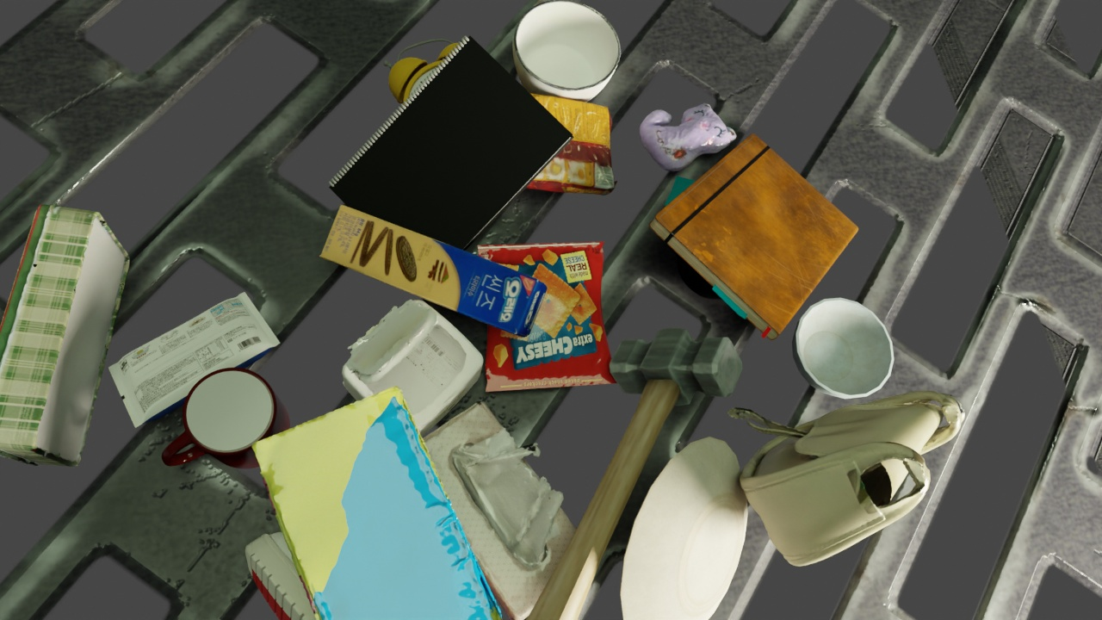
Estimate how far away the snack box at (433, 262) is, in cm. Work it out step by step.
Endpoints: (329, 231), (537, 311)
Actual span ≈ 21.0 cm
Apparent span = √((537 − 329)² + (311 − 231)²) = 223 px
Focal length ≈ 790 px
Distance from the camera = focal length × actual span ÷ apparent span = 790 × 21.0 ÷ 223 = 74.4 cm
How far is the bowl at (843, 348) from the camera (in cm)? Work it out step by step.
Endpoints: (843, 298), (843, 399)
Actual span ≈ 10.5 cm
Apparent span = 399 − 298 = 101 px
Distance from the camera = focal length × actual span ÷ apparent span = 790 × 10.5 ÷ 101 = 82.1 cm
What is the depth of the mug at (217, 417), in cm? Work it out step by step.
Endpoints: (162, 461), (286, 410)
Actual span ≈ 11.4 cm
Apparent span = √((286 − 162)² + (461 − 410)²) = 134 px
Distance from the camera = focal length × actual span ÷ apparent span = 790 × 11.4 ÷ 134 = 67.2 cm
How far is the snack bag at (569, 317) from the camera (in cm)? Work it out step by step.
Endpoints: (545, 243), (545, 388)
Actual span ≈ 14.4 cm
Apparent span = 388 − 243 = 145 px
Distance from the camera = focal length × actual span ÷ apparent span = 790 × 14.4 ÷ 145 = 78.5 cm
